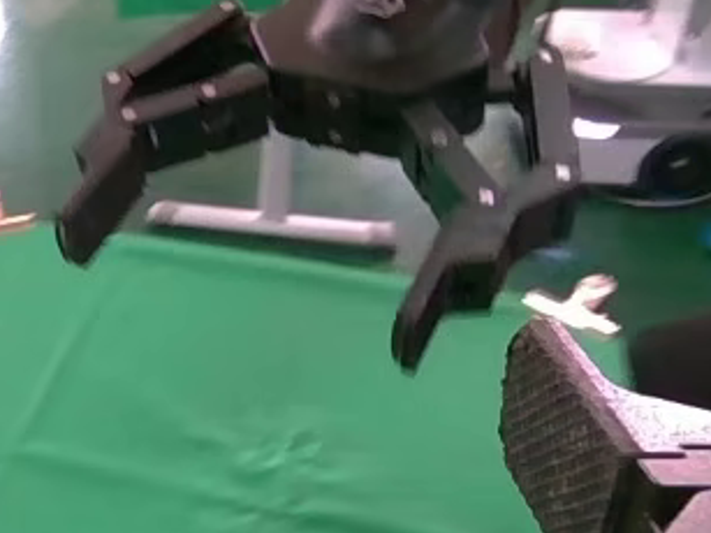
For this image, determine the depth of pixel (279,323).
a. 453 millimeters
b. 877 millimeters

b

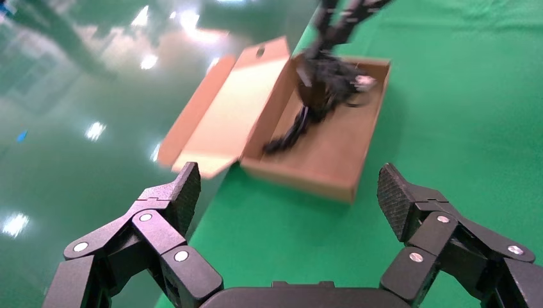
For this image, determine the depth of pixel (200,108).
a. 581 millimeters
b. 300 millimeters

a

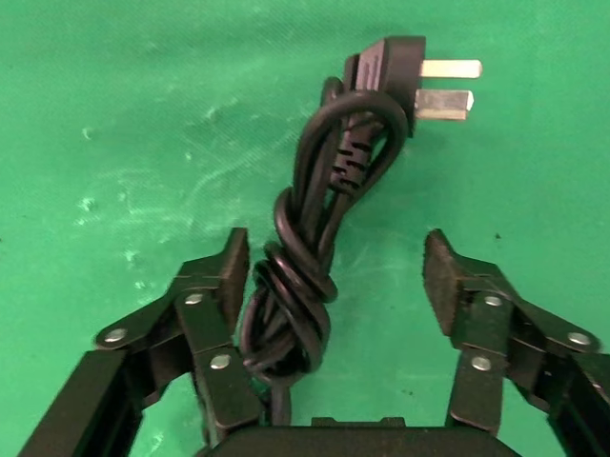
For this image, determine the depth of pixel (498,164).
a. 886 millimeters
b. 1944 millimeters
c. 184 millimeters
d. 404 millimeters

c

